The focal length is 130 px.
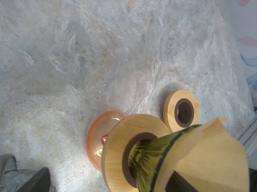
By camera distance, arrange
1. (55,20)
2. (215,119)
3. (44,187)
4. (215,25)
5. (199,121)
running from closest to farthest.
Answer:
1. (44,187)
2. (215,119)
3. (55,20)
4. (199,121)
5. (215,25)

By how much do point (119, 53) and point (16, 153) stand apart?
235 millimetres

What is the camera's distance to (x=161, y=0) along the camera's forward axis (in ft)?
1.08

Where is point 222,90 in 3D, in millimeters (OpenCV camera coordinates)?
(275, -15, 437)

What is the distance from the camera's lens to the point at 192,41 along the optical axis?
1.241 ft

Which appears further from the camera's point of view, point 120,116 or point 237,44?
point 237,44

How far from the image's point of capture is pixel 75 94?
0.21 m

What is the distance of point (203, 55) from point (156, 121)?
31.7cm

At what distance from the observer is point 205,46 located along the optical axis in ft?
1.34

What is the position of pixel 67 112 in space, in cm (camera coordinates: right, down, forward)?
(-10.4, 2.6, 20.1)

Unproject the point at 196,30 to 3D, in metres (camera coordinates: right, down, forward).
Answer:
(0.179, -0.166, 0.390)

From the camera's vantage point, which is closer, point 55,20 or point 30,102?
point 30,102

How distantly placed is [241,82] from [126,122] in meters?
0.52

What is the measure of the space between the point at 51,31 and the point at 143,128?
201mm

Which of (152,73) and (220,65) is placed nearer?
(152,73)

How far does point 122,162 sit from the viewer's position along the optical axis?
13.8 cm

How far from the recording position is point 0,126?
153 mm

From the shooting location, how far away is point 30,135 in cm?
17.1

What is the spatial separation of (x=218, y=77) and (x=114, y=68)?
0.34 metres

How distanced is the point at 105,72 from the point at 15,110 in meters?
0.16

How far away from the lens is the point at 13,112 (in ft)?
0.53

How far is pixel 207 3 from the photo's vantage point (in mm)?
422

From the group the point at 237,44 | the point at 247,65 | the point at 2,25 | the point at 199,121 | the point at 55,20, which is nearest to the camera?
the point at 2,25
